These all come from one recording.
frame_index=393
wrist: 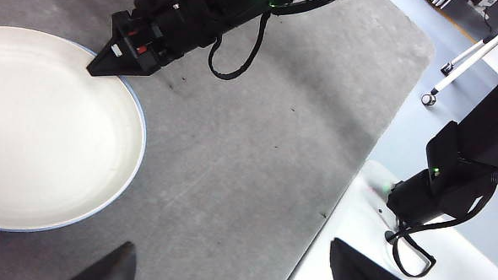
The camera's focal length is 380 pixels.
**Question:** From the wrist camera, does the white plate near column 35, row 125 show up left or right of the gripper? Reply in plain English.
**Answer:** Left.

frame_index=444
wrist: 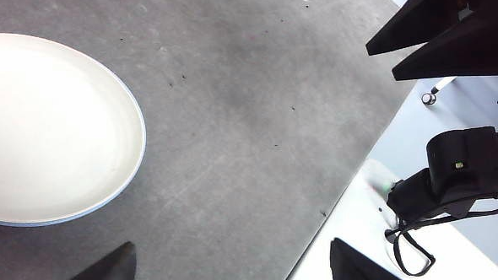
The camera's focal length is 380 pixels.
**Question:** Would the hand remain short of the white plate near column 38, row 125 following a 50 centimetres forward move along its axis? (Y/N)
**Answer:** N

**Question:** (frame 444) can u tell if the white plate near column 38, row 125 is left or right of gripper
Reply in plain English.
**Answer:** Going by the photo, left.

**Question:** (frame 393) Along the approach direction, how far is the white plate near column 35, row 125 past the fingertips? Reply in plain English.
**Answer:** 23.0 centimetres more.

